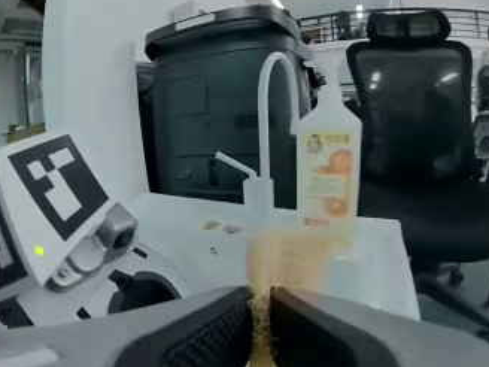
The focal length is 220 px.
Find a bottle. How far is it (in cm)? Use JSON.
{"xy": [331, 133], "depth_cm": 31.7}
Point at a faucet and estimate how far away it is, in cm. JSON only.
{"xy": [258, 188], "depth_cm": 40.0}
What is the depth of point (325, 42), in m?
5.490
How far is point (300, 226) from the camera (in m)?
0.377
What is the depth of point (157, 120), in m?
0.739
